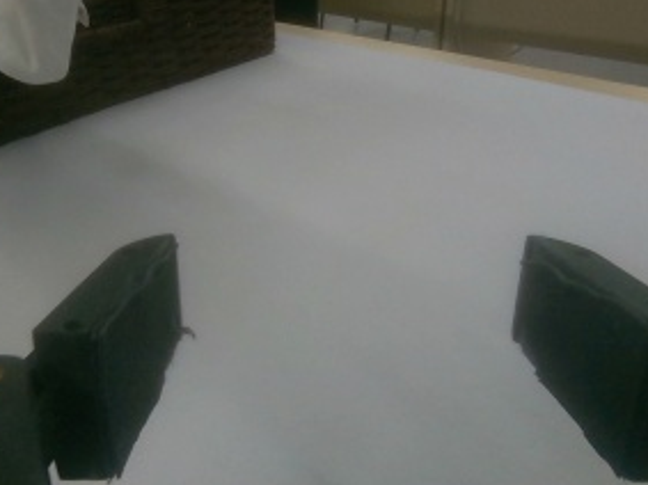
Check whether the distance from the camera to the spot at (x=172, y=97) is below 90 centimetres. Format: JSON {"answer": true}
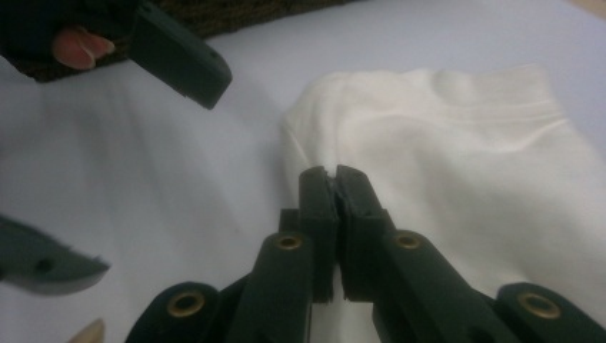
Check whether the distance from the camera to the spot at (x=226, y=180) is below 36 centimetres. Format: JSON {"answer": true}
